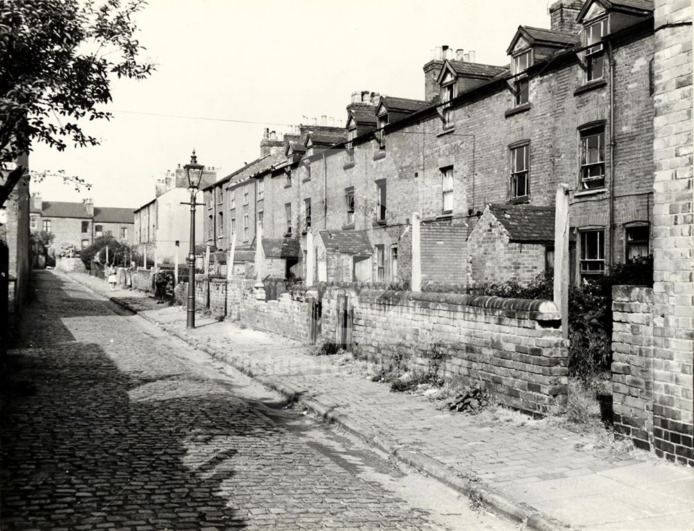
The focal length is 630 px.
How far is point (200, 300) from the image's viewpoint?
25.1 metres

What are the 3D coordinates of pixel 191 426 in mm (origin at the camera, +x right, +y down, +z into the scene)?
(-1839, 1901, 7391)

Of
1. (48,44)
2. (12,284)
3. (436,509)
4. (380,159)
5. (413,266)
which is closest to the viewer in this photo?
(436,509)

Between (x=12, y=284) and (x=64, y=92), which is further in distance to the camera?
(x=12, y=284)

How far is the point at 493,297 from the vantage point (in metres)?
8.20

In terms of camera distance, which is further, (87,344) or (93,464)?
(87,344)

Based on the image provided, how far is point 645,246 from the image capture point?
15273 millimetres

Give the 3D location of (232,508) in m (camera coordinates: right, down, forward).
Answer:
(-0.88, 1.86, 4.80)

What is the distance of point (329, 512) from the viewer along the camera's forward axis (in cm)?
479

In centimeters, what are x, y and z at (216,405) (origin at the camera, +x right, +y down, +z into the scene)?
(-182, 195, 871)

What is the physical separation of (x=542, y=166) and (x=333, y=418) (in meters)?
12.7

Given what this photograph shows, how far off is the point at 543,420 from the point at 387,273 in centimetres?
1910

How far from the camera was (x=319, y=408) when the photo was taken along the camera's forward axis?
8.50 metres

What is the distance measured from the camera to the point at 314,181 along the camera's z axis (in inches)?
1291

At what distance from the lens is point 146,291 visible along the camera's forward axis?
123 ft

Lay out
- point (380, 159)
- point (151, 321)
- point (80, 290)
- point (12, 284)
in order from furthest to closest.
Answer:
point (80, 290) > point (380, 159) > point (151, 321) > point (12, 284)

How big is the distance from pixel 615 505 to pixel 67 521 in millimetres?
4036

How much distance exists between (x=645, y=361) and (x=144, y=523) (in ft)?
15.3

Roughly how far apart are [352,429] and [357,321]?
15.4 feet

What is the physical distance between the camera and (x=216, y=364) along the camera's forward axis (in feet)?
43.7

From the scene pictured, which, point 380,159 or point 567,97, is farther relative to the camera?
point 380,159

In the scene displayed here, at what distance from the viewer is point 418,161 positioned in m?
24.2

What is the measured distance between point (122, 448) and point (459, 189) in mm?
17337
